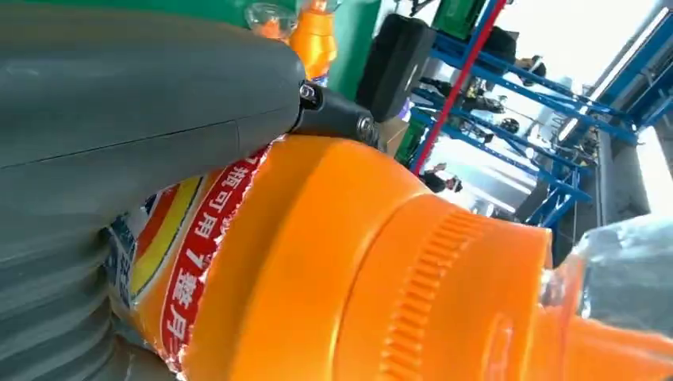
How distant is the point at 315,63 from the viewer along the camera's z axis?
502 mm

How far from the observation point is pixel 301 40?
1.582ft

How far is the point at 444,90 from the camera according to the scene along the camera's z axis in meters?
3.445
